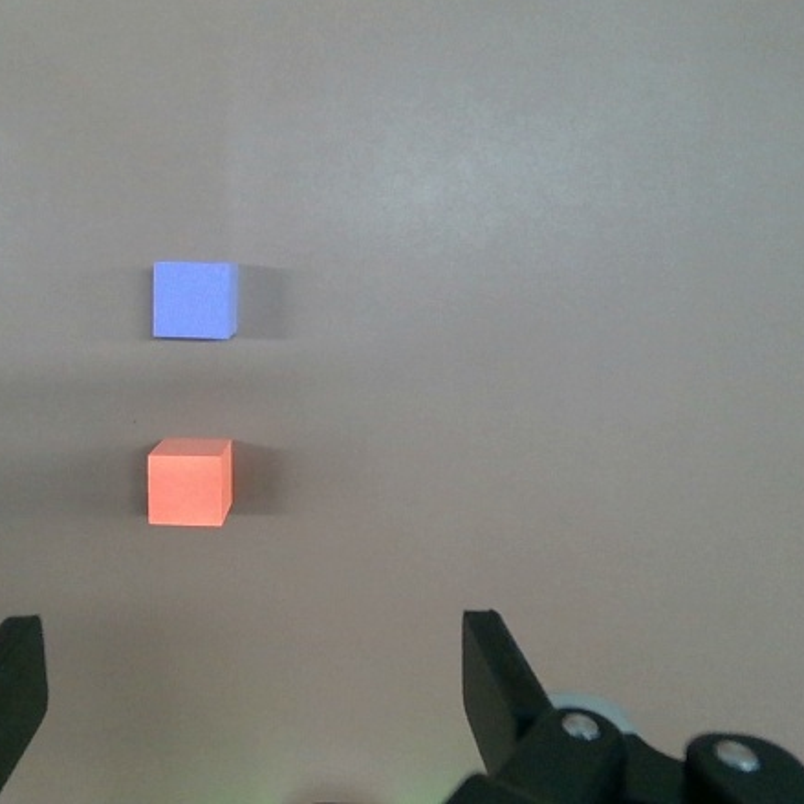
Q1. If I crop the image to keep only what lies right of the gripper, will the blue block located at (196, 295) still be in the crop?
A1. no

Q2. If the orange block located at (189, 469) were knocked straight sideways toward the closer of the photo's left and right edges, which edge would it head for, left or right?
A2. left

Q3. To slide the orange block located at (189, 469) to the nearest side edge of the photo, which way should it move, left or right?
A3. left

